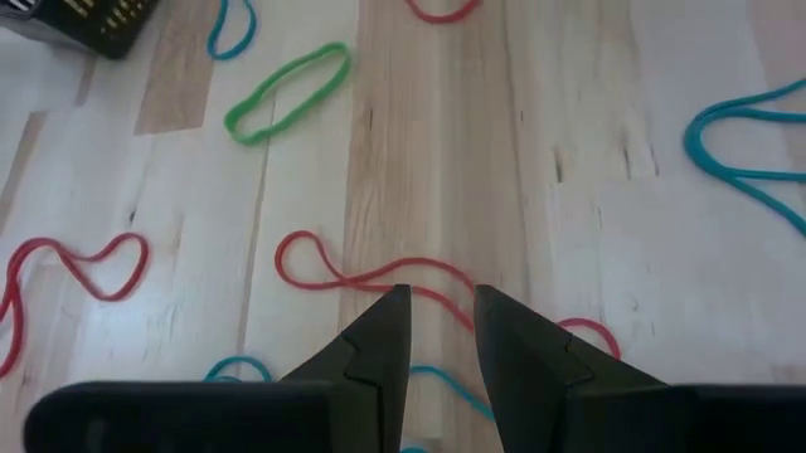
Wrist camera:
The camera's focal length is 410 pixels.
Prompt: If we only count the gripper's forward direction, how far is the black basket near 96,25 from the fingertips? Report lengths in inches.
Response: Around 6.3 inches.

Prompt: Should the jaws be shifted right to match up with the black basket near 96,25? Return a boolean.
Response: False

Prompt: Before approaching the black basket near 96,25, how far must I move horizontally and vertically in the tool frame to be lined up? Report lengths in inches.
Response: Left: 7.4 inches / up: 3.3 inches.

